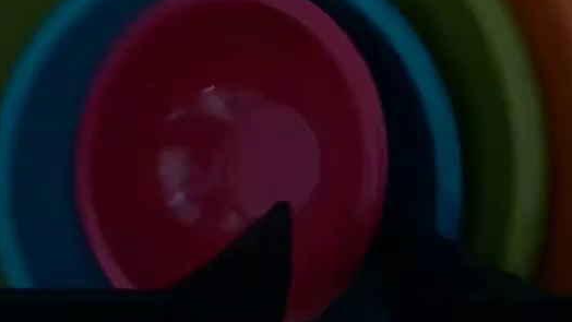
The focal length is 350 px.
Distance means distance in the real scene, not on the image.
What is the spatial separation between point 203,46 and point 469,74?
3.59 inches

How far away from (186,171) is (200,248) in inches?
1.24

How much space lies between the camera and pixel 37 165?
0.132 m

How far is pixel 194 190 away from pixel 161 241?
2.4 centimetres

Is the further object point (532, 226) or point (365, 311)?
point (365, 311)

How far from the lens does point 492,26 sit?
0.086 m

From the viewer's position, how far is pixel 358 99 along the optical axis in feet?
0.331

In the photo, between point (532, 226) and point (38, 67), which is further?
point (38, 67)

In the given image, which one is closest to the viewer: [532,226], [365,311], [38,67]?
[532,226]

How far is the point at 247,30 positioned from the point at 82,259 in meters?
0.105

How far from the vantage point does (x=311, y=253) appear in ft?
0.376

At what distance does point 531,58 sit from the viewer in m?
0.083

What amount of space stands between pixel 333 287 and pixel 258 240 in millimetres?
34

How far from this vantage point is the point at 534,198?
0.082m

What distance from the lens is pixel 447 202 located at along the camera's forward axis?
0.094 m

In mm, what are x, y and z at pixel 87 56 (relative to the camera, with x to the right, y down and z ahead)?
(-75, -40, 135)

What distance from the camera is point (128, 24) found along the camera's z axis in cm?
13.5

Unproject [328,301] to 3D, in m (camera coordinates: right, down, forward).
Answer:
(0.012, 0.040, 0.100)

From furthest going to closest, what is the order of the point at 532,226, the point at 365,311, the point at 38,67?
the point at 38,67 → the point at 365,311 → the point at 532,226

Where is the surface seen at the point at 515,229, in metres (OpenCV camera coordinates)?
(0.055, 0.016, 0.083)

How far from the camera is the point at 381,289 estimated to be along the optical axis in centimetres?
10.1

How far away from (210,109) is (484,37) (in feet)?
0.332

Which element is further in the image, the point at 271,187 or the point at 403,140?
the point at 271,187
